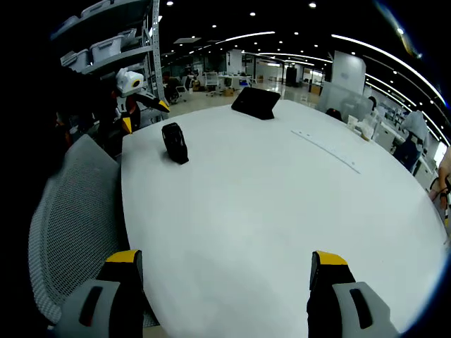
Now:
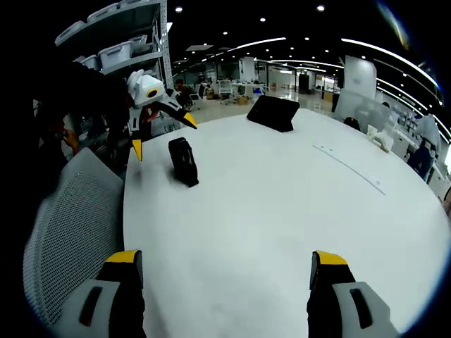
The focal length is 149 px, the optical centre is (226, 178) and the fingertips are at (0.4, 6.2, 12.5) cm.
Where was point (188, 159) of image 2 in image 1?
[180, 140]
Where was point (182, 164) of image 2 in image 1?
[174, 145]
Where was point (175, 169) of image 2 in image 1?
[168, 150]
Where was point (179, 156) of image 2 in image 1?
[171, 138]
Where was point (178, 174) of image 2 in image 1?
[170, 154]
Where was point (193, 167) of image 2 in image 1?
[184, 147]
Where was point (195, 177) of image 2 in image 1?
[186, 156]
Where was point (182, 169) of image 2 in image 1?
[173, 150]
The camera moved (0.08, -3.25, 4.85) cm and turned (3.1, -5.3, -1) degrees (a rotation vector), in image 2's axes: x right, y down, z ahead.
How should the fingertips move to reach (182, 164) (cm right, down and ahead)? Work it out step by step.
Match in image 1: (174, 145)
Lens distortion: too large to triangulate
Depth by eye ≈ 29.8 cm
Right of the camera ≈ -9.0 cm
Down from the camera ≈ -3.0 cm
From the fingertips = (right, down, depth) − fingertips = (-9.0, -3.0, 29.8) − (0.4, 6.2, 12.5) = (-9.4, -9.2, 17.3) cm
Is that point where the fingertips would close? no
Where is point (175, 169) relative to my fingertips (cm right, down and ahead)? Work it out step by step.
Match in image 1: (168, 150)
Lens distortion: too large to triangulate
Depth by eye ≈ 32.0 cm
Right of the camera ≈ -11.3 cm
Down from the camera ≈ -2.1 cm
From the fingertips = (right, down, depth) − fingertips = (-11.3, -2.1, 32.0) − (0.4, 6.2, 12.5) = (-11.7, -8.3, 19.5) cm
Is that point where the fingertips would close? no
